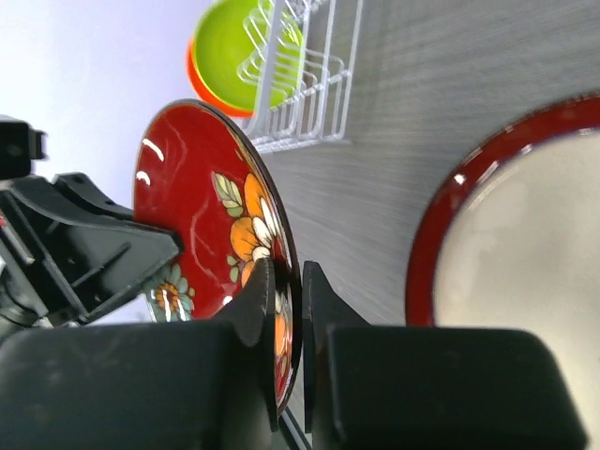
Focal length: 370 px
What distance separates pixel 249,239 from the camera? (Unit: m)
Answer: 0.171 m
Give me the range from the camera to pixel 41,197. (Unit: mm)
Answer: 225 mm
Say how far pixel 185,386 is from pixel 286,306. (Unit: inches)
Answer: 3.8 in
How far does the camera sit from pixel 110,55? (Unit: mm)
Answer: 656 mm
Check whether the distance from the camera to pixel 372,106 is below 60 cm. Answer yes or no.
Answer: Yes
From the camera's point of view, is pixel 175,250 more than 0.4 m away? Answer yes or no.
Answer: No
